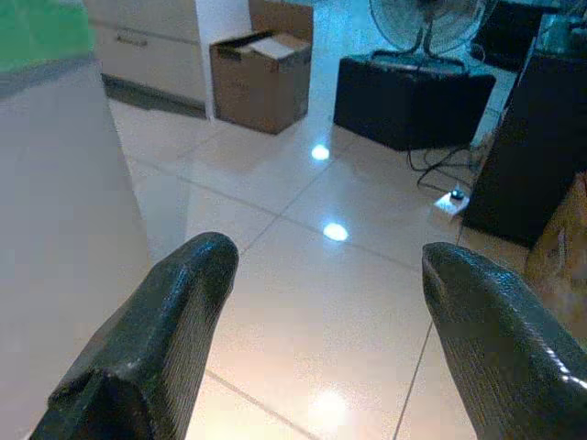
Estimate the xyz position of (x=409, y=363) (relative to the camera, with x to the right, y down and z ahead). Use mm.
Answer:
(253, 321, 828)

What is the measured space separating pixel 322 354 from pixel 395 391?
6.77 inches

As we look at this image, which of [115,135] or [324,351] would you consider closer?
[115,135]

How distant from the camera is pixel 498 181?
100.1cm

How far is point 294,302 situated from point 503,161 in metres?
0.654

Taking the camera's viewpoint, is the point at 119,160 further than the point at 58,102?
Yes

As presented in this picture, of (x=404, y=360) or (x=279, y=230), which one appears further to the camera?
(x=279, y=230)

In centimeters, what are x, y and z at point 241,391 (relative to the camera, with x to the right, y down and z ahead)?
(-11.4, 35.7, 77.0)

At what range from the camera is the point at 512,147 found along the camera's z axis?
93.9 cm

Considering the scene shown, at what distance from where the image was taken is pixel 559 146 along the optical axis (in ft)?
2.931

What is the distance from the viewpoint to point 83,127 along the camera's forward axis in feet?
1.718

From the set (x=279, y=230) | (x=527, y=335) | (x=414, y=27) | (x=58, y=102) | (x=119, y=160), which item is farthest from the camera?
(x=414, y=27)

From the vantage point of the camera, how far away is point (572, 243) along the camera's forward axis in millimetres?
758

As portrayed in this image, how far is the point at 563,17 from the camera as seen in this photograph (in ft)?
3.349

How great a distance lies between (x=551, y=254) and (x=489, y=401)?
37.73 inches

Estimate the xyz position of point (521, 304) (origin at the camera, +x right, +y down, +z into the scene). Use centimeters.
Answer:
(4.1, 1.5, 6.7)

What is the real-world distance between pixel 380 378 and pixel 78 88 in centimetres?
76.9

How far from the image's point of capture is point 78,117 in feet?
1.681

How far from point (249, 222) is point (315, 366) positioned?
0.490 m

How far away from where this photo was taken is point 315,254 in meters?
1.054

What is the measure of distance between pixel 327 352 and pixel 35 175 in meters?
0.652

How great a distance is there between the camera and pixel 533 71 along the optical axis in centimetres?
85.6

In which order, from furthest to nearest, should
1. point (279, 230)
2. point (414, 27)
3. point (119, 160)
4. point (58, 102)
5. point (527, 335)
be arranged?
1. point (414, 27)
2. point (279, 230)
3. point (119, 160)
4. point (58, 102)
5. point (527, 335)
